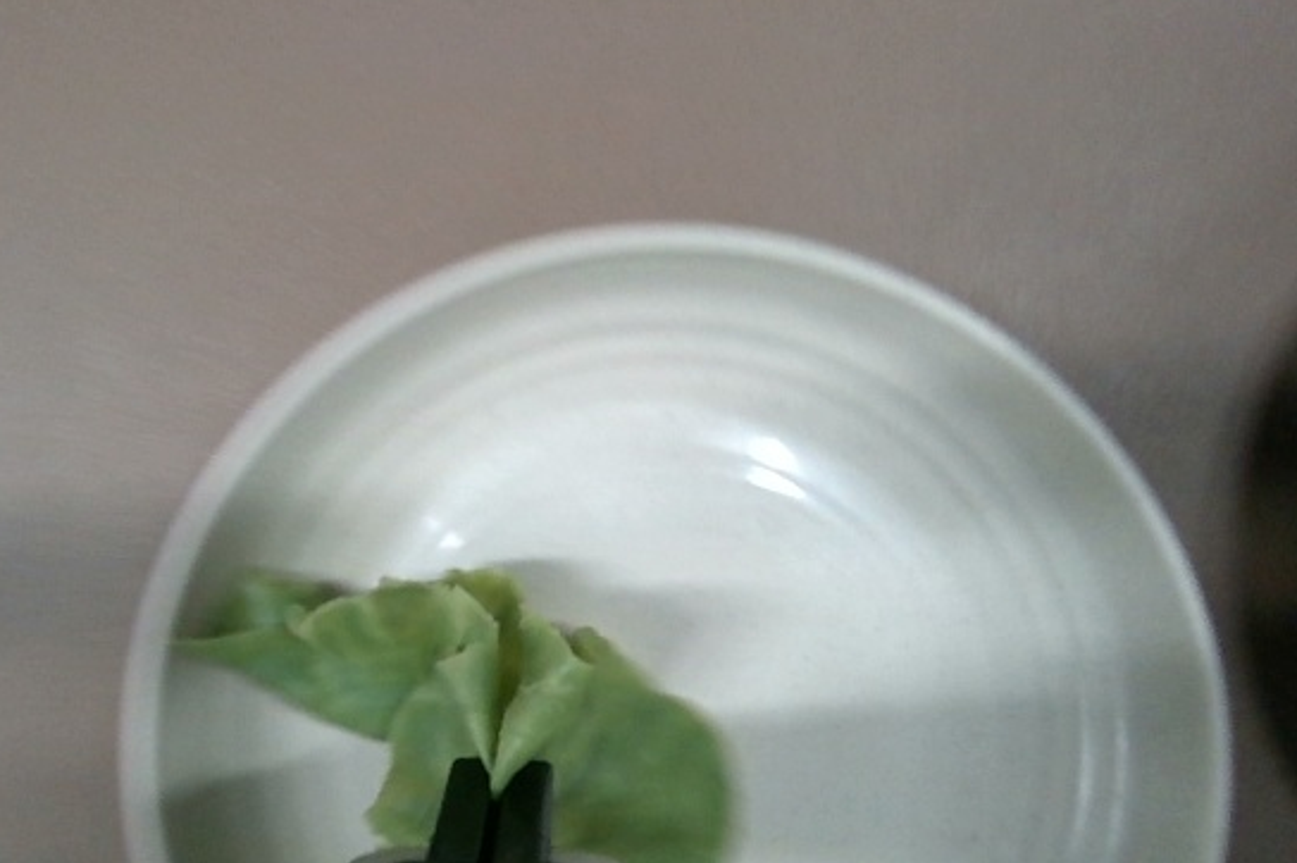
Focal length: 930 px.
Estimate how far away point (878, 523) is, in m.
0.185
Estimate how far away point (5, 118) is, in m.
0.198
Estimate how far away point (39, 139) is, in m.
0.198
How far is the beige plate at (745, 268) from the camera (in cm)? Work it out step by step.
Actual size ≈ 19.6 cm
Opposite edges: (172, 525), (1226, 699)
Apparent size = √((1226 − 172)² + (699 − 525)²) = 1068 px
Depth = focal length × actual size / apparent size = 930 × 19.6 / 1068 = 17.1 cm
